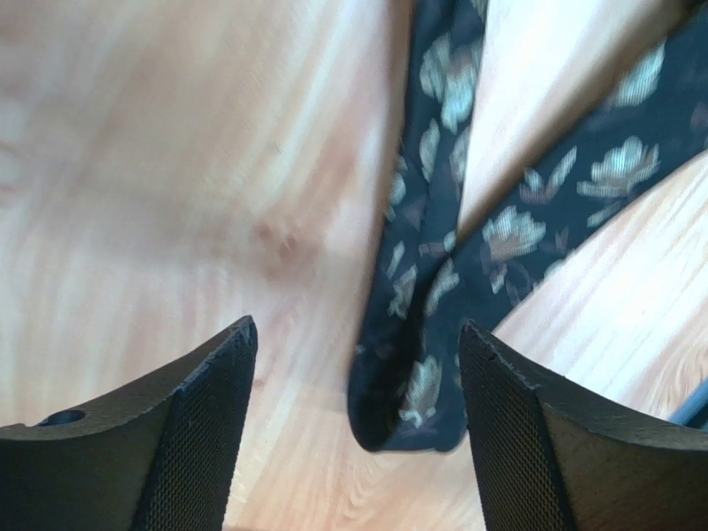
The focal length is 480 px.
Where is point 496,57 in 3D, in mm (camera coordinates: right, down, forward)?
(53, -77, 177)

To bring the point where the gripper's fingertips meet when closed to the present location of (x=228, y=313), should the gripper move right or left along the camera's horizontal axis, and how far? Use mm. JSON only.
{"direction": "left", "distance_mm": 55}

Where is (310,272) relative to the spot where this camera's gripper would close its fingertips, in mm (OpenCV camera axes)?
(-19, -17, 57)

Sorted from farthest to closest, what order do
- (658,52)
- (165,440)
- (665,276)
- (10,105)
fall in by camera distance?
(665,276), (658,52), (10,105), (165,440)

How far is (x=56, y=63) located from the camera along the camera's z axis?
0.508 ft

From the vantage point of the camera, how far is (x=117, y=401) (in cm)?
8.3

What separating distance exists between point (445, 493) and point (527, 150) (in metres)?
0.21

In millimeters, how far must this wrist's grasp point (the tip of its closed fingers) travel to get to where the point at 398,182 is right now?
71

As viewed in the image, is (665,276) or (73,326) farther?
(665,276)

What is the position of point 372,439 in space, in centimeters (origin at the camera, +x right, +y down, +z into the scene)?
(1.0, 9.2, 25.2)

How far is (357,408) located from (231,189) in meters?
0.13

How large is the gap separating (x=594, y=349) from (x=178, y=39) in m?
0.24

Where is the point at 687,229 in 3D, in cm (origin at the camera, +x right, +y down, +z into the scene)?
(16.3, -1.7, 23.1)

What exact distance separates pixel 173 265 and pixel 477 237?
128mm

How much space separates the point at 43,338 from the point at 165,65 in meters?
0.12

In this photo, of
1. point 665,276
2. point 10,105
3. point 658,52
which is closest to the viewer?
point 10,105

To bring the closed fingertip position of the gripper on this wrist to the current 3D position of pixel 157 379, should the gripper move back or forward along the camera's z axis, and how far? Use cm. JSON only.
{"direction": "back", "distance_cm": 5.4}

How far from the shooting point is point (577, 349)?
25.5cm

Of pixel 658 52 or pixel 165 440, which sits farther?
pixel 658 52

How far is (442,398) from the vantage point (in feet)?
0.79

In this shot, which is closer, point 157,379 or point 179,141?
point 157,379

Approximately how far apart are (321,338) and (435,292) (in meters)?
0.06

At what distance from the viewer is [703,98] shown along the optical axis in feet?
0.63

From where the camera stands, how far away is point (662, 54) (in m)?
0.18

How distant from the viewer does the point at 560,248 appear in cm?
21.7

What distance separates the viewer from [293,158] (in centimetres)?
18.2

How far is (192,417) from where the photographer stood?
9.3cm
